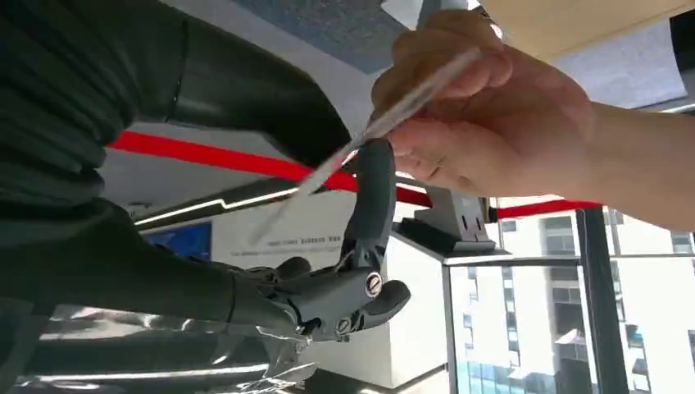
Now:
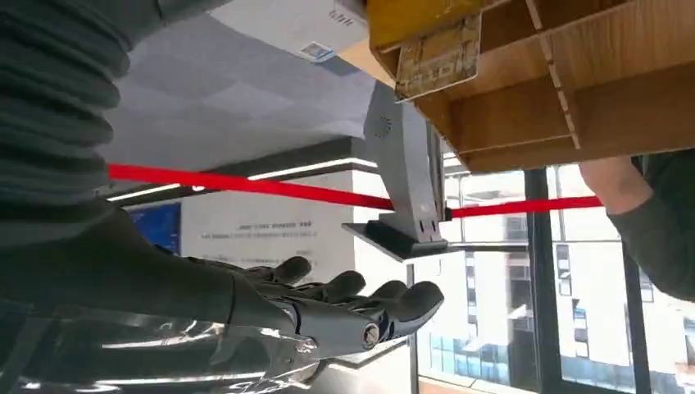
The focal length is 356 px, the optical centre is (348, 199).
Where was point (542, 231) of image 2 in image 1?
[597, 240]
